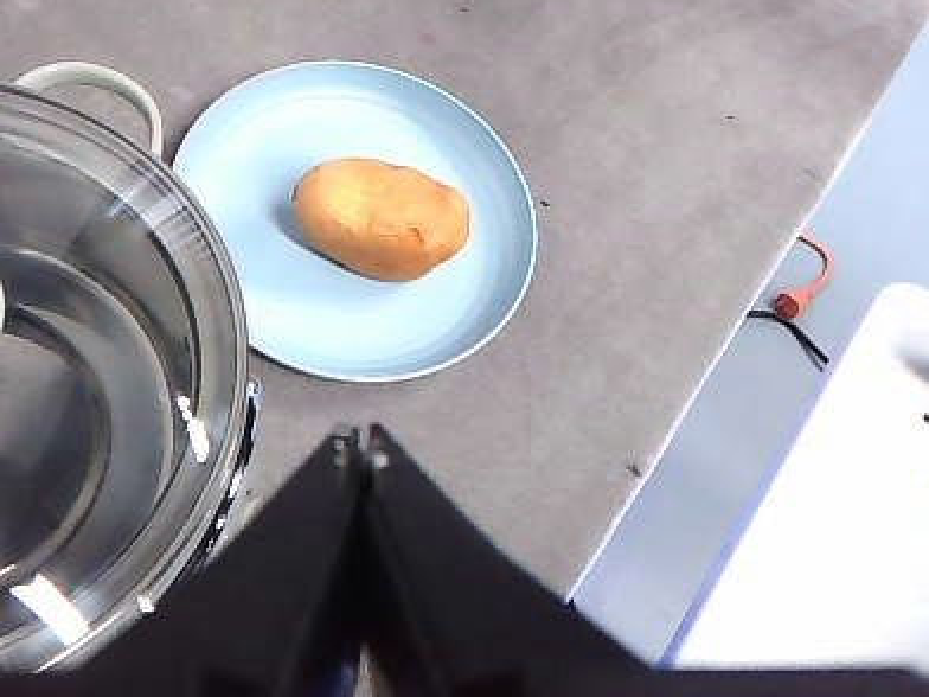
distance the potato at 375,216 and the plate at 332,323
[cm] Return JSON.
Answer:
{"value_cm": 6.4}
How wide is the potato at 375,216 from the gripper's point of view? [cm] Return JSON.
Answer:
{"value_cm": 6.1}
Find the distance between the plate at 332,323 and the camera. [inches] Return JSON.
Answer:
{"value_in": 22.3}
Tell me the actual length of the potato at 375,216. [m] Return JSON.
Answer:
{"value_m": 0.087}
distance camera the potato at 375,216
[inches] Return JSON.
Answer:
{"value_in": 21.5}
